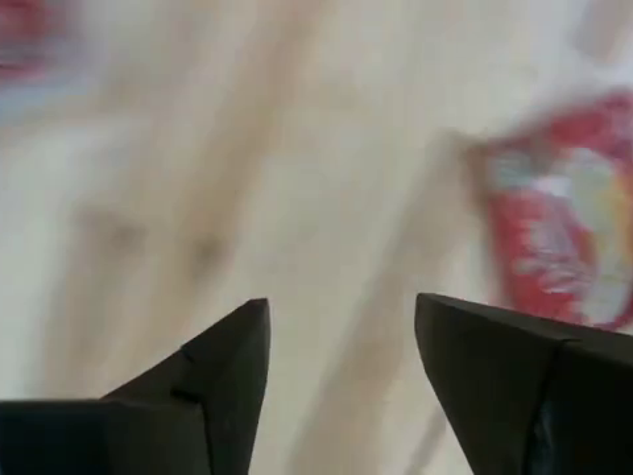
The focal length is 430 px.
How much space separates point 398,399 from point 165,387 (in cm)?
24.9

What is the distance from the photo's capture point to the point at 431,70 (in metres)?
0.246

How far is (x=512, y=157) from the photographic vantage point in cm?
27.2

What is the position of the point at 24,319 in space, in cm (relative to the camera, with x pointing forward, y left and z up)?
(20.6, 14.6, -4.1)

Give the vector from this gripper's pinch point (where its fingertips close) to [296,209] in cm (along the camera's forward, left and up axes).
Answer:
(12.8, 1.8, 3.6)

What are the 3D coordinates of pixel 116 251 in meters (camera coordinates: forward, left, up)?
(0.213, 0.102, -0.007)

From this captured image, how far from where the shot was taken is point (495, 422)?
0.069 metres

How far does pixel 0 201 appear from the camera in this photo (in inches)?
7.61

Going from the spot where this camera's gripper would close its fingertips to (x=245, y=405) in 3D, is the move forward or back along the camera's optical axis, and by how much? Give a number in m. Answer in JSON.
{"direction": "back", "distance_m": 0.027}

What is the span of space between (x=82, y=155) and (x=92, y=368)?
11.1 cm

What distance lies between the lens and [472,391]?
0.248 ft

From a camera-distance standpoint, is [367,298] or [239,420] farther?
[367,298]

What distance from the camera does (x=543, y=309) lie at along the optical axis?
30.3cm

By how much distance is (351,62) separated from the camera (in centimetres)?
23.2

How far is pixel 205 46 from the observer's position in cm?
20.9

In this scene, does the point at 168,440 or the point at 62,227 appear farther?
the point at 62,227

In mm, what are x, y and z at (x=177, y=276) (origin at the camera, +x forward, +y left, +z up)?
(225, 74, -21)

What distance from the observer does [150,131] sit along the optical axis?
0.683 feet

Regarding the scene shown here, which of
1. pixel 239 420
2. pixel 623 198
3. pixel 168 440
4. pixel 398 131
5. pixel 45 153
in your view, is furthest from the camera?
pixel 623 198

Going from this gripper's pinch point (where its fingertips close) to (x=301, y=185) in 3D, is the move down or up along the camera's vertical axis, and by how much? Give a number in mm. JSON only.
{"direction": "up", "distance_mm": 49}

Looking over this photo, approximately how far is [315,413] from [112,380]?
122mm

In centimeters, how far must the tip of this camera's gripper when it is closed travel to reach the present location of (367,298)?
15.5

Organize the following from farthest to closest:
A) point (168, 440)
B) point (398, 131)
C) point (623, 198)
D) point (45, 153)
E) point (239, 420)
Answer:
point (623, 198), point (398, 131), point (45, 153), point (239, 420), point (168, 440)

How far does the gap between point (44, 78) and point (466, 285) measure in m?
0.262

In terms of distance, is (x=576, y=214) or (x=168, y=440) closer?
(x=168, y=440)

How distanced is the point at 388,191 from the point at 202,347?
192 millimetres

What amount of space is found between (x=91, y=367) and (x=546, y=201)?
29.3cm
